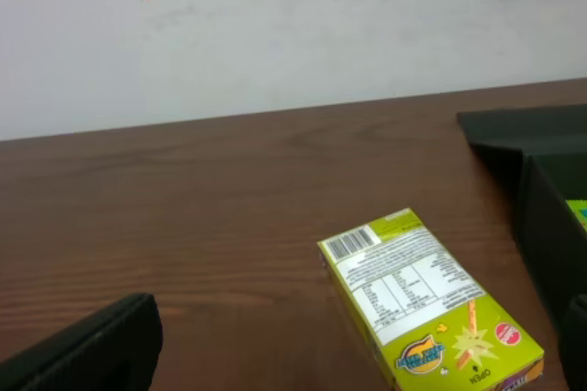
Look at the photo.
Exercise: find the lateral displacement from the fingertips to the box at (456, 352). Give it in cm. Right: 5.5 cm
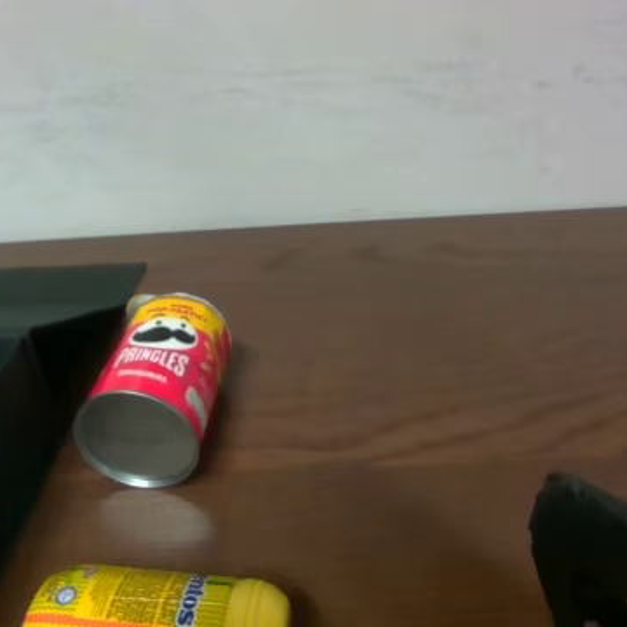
Exercise: find the lateral displacement from the fingertips to the container at (94, 594). Give it in cm. Left: 5.7 cm
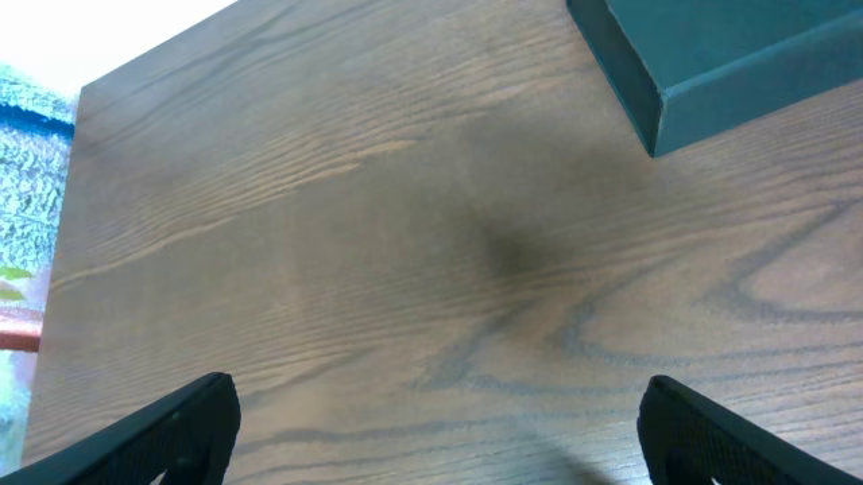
Exercise: find the lateral displacement from the fingertips to the box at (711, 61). Give it in cm. Right: 17.1 cm
